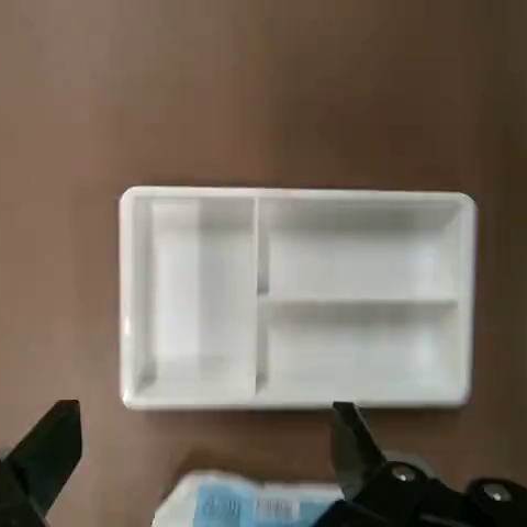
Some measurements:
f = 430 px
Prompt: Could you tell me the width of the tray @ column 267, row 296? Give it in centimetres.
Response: Looks like 14.8 centimetres.

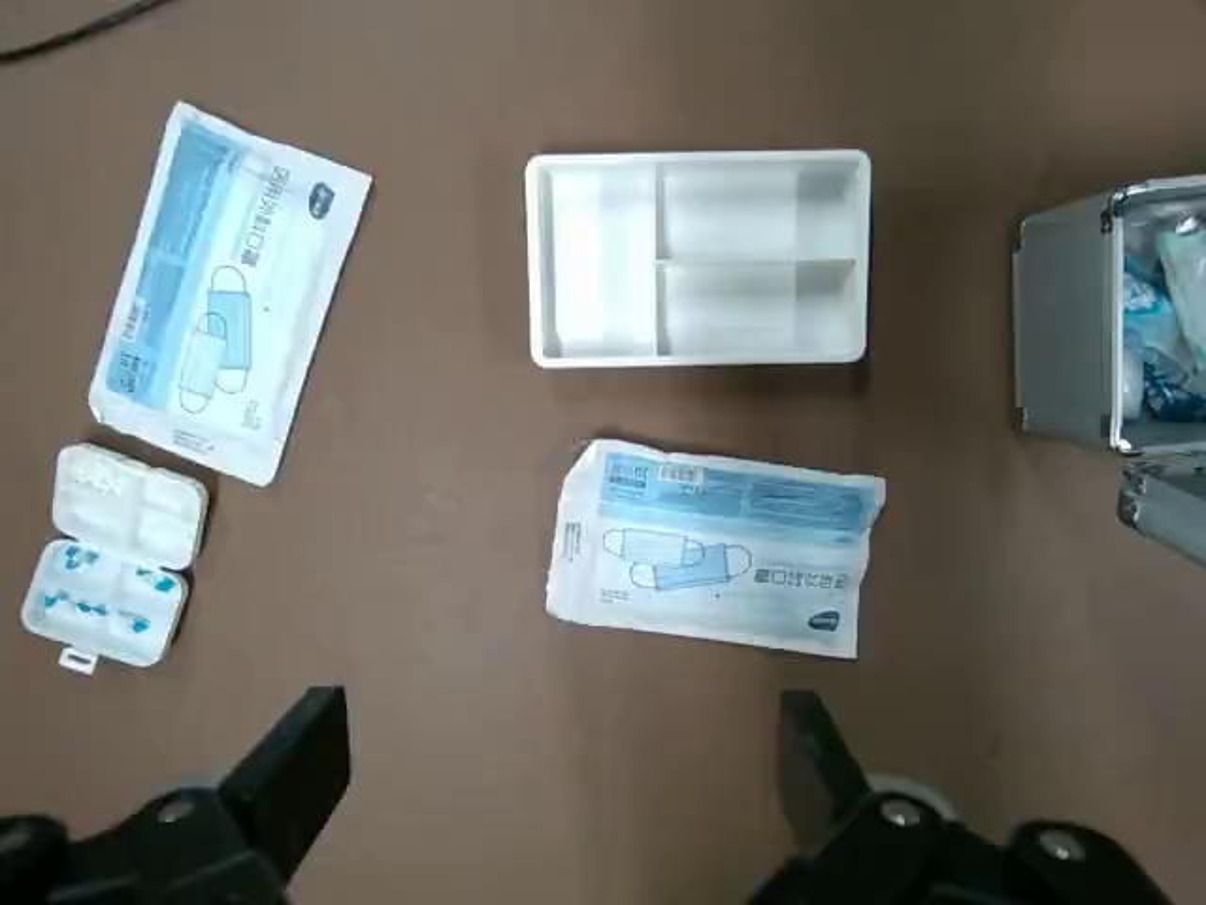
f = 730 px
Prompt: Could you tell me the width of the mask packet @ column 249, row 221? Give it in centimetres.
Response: Looks like 14.7 centimetres.

